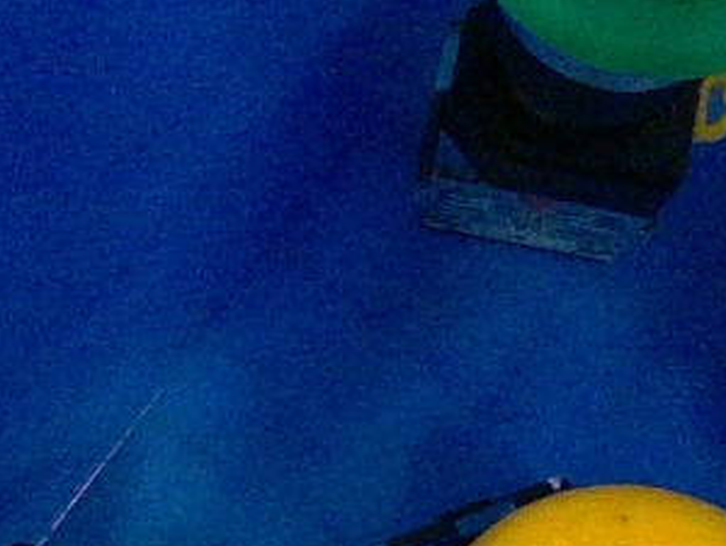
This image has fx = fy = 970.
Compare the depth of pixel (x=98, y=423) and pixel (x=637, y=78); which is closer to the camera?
Pixel (x=637, y=78) is closer to the camera.
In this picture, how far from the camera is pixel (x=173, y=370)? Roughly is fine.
Around 16 centimeters.
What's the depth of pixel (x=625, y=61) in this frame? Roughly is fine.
10 centimeters from the camera.
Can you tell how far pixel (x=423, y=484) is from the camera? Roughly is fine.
About 15 centimeters from the camera.
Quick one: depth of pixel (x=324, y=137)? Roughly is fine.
About 17 centimeters.
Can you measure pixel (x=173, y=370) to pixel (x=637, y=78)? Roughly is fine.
That's roughly 9 centimeters.
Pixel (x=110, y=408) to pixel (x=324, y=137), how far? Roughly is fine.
Just about 6 centimeters.
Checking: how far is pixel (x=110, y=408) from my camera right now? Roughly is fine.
It's about 15 centimeters away.
